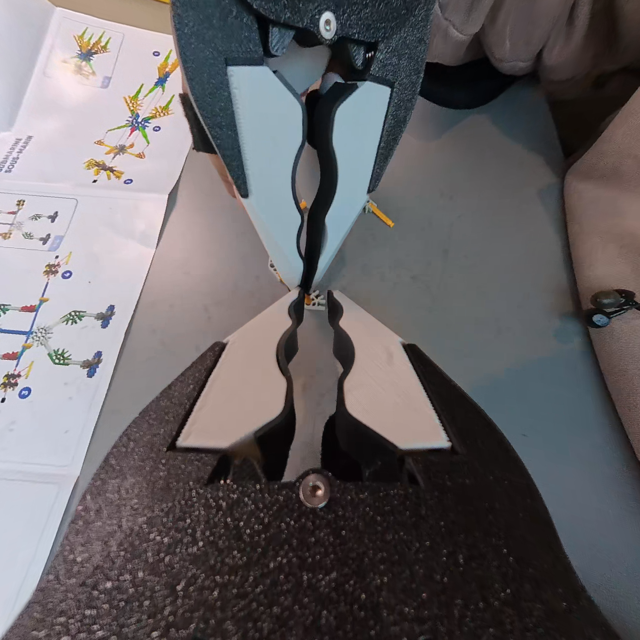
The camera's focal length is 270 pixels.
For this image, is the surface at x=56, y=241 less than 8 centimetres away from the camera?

no

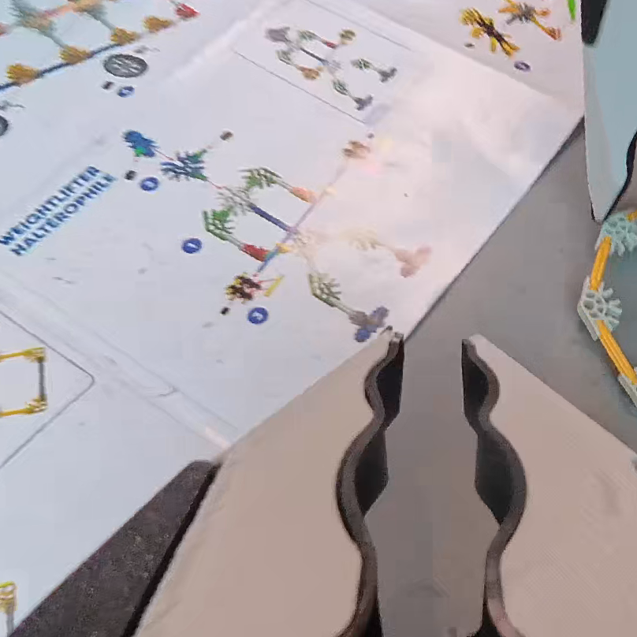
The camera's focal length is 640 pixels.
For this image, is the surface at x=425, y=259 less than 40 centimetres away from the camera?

yes

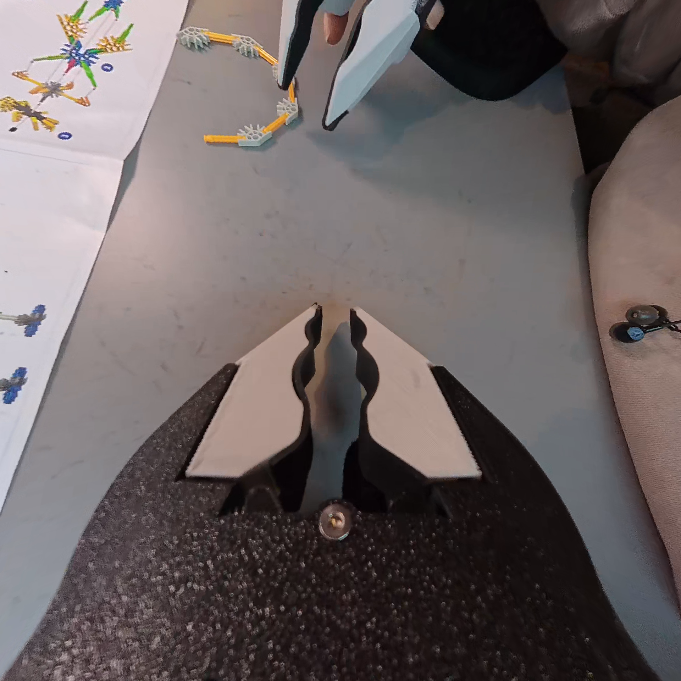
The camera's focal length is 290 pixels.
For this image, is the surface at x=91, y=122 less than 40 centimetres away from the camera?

yes

